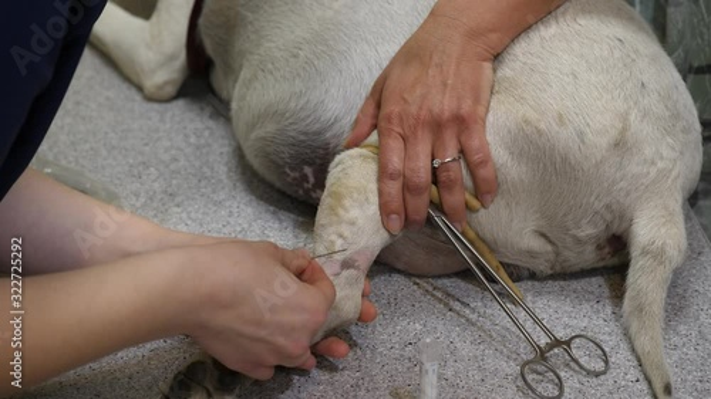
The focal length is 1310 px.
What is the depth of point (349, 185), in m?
0.897
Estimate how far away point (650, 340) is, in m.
0.881
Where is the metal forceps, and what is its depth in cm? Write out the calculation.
Position in the image: (538, 348)
Edges: (430, 206), (593, 375)
Apparent size = √((593 - 430)² + (375 - 206)²) = 235 px
Actual size ≈ 16.0 cm
Depth = focal length · actual size / apparent size = 1310 · 16.0 / 235 = 89.2 cm
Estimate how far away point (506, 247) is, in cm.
92.4
